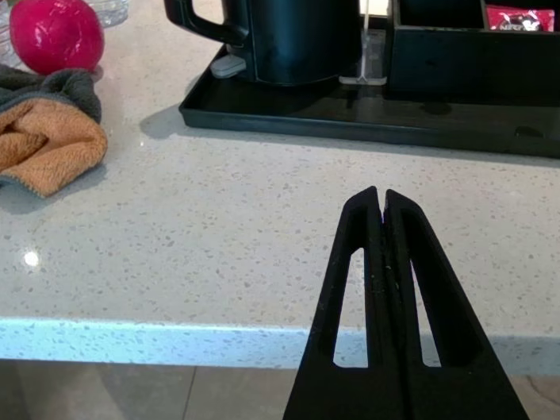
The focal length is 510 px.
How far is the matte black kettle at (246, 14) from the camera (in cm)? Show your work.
Physical size ≈ 16.8 cm
Edges: (166, 14), (359, 14)
Apparent size = 359 - 166 = 193 px
Depth = focal length · physical size / apparent size = 510 · 16.8 / 193 = 44.4 cm
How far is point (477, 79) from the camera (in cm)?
47.6
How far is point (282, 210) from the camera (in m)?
0.36
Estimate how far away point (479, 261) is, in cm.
33.0
